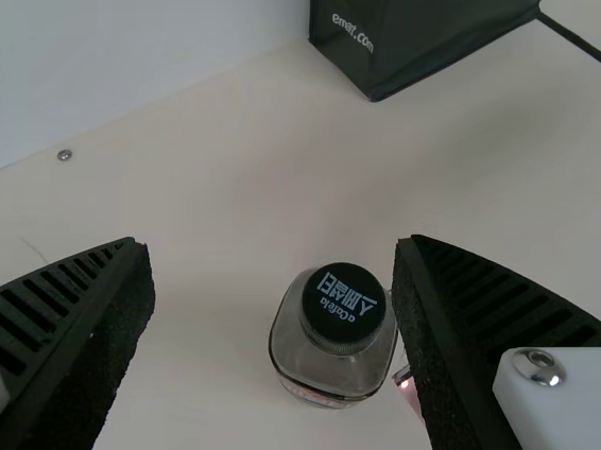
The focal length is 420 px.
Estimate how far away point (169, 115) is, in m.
0.45
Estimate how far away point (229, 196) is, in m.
0.40
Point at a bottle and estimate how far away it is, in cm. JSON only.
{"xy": [332, 362], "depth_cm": 19.4}
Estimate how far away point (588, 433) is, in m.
0.06
